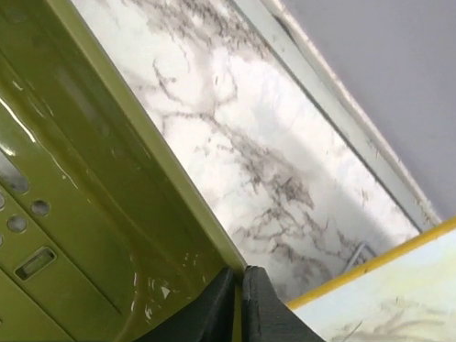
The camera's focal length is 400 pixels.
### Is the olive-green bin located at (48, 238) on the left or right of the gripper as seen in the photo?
Left

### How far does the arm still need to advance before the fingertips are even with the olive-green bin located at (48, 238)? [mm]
Approximately 59 mm

